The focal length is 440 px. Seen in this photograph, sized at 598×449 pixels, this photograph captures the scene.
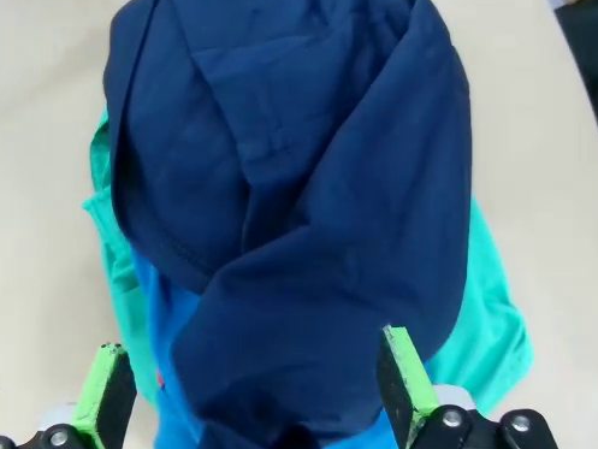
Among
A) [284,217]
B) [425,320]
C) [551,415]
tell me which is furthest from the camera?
[551,415]

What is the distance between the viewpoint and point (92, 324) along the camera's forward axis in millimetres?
285

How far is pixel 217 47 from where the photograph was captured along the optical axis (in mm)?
162

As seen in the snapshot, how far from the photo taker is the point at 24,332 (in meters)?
0.282

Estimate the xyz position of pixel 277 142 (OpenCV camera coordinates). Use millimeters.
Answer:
(-8, -29, 156)

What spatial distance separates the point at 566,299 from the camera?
1.023 ft

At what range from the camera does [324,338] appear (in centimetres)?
17.2

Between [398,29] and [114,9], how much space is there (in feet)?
0.651

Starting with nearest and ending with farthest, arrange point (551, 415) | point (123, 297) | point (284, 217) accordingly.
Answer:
point (284, 217) → point (123, 297) → point (551, 415)

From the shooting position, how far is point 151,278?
208mm

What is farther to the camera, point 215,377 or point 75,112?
point 75,112

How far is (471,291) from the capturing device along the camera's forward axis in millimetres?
274

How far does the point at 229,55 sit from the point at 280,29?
0.086 ft

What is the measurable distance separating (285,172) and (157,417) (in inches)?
9.31

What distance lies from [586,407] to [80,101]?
498 mm

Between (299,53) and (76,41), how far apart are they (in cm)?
19.7

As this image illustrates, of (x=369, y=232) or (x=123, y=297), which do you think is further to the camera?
(x=123, y=297)

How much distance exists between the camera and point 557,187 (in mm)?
302

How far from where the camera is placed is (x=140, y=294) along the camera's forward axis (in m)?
0.253

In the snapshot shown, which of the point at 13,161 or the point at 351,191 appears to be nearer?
the point at 351,191

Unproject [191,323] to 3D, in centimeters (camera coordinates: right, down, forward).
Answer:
(-4.2, 3.8, 16.5)

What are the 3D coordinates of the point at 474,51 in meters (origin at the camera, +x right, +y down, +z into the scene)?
(0.130, -0.127, 0.288)

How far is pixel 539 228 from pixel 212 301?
26.2cm
